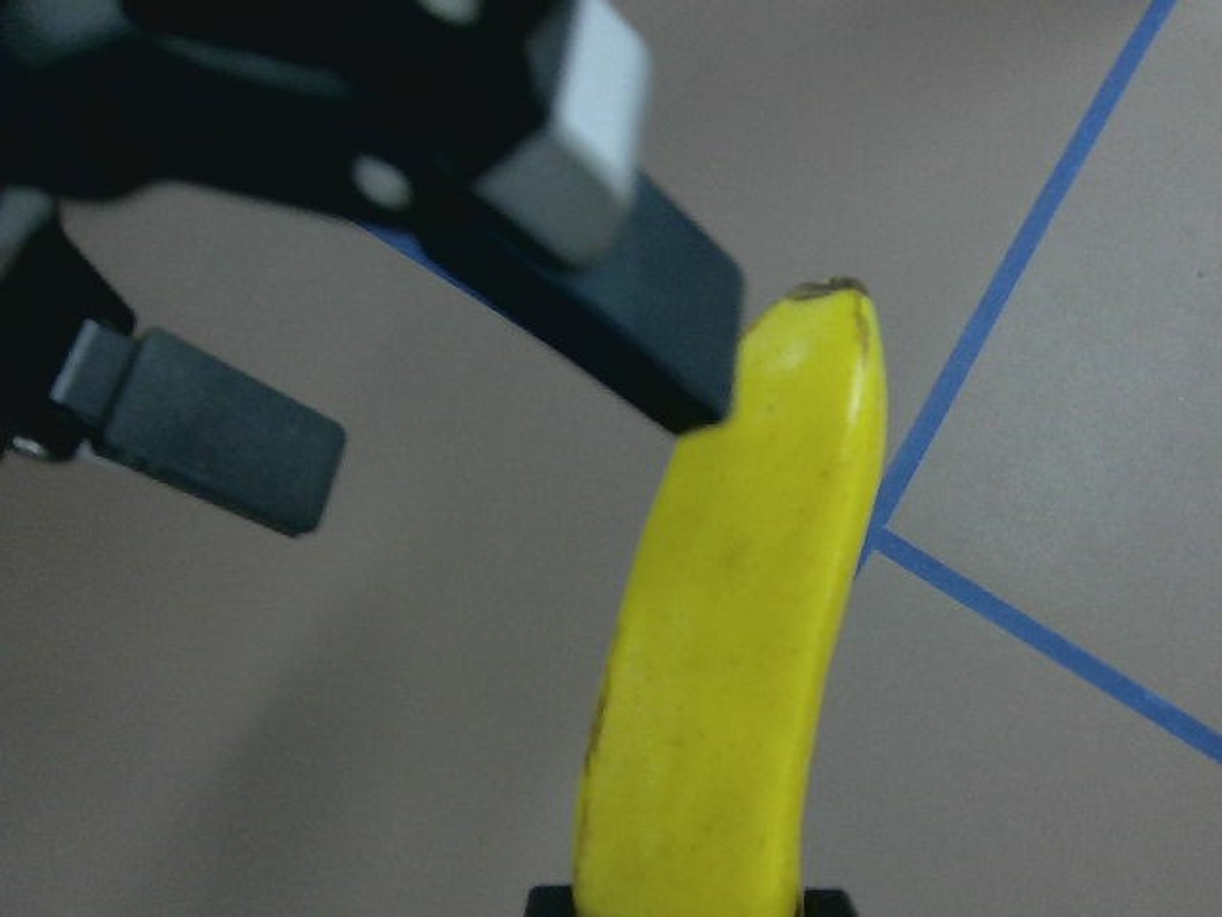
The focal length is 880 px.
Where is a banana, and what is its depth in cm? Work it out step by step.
Location: (701, 740)
Edges: (629, 582), (839, 622)
Apparent span = sqrt((839 - 629)**2 + (622 - 582)**2) = 214 px
Actual span ~ 3.1 cm
Depth = focal length * actual span / apparent span = 880 * 3.1 / 214 = 12.7 cm
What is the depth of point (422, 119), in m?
0.07
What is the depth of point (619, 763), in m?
0.12
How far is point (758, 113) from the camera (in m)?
0.41
